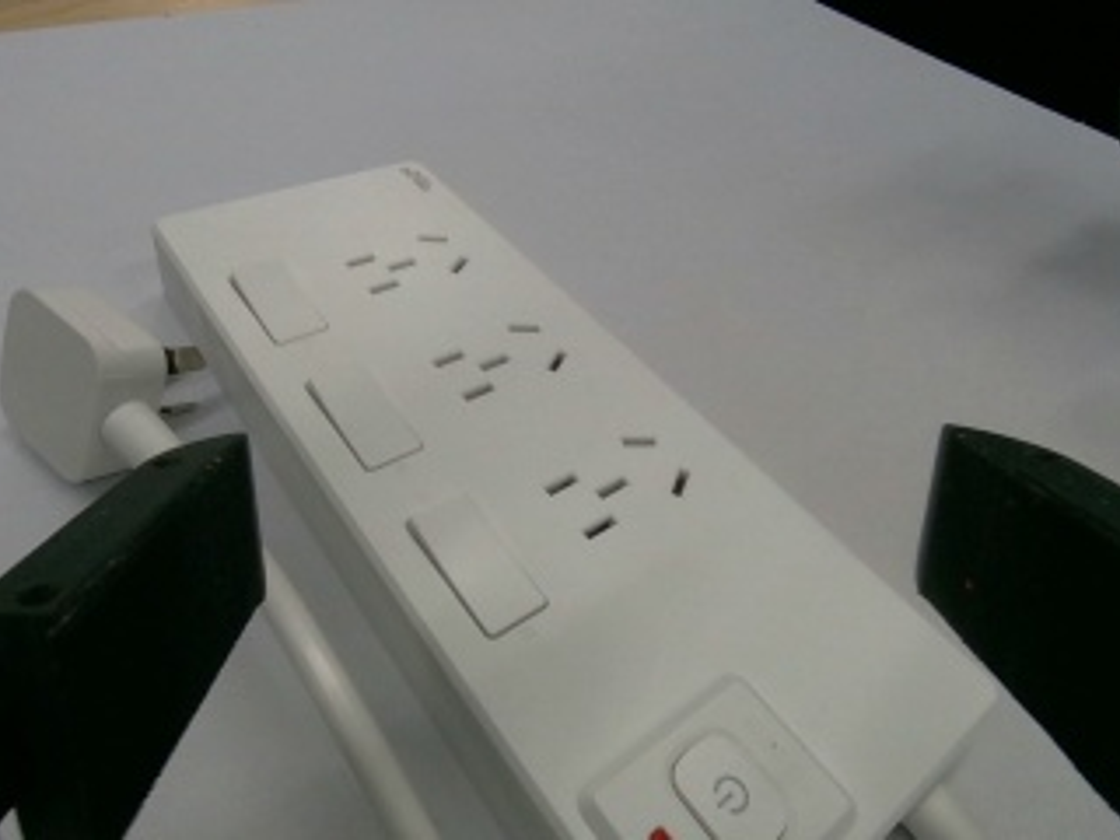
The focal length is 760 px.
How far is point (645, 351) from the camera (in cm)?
23.1
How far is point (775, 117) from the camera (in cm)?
36.2
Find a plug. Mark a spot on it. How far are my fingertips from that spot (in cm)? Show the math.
Where the fingertips would meet: at (576, 470), depth ≈ 11.4 cm
Plug: at (82, 379), depth ≈ 15.6 cm
Ahead = object depth − fingertip depth = 15.6 − 11.4 = 4.2 cm
Right of the fingertips ≈ -9.8 cm
Down from the fingertips ≈ -1.6 cm
Straight-line distance = √(ahead² + right² + down²) = √(4.2² + (-9.8)² + (-1.6)²) = 10.8 cm
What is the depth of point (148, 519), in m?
0.07
